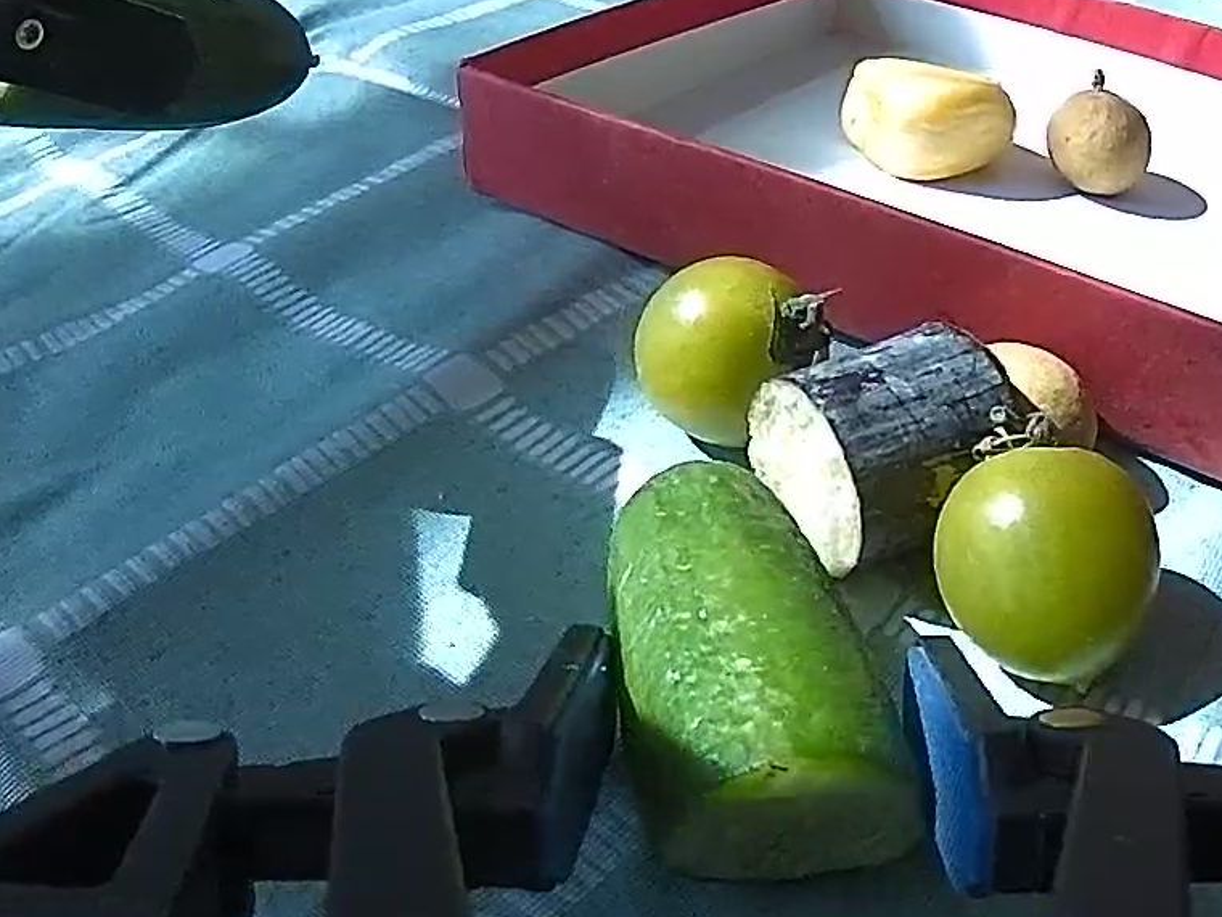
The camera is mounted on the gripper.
Determine whether the small round brown fruit at pixel (1095, 135) is wider than 6.1 cm.
A. Yes
B. No
Answer: B
What depth does the camera see the green tomato at pixel (1042, 549) at?
A. 16.4 cm
B. 30.2 cm
Answer: A
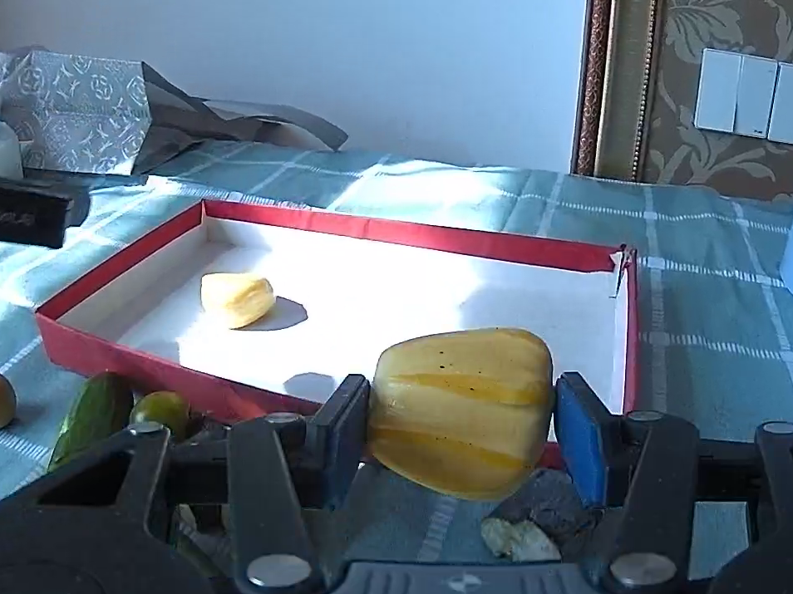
Determine whether the smaller pale yellow fruit at pixel (234, 299) is wider than 2 cm.
A. No
B. Yes
Answer: B
What depth does the camera see the smaller pale yellow fruit at pixel (234, 299) at?
A. 148.3 cm
B. 70.8 cm
C. 33.8 cm
Answer: C
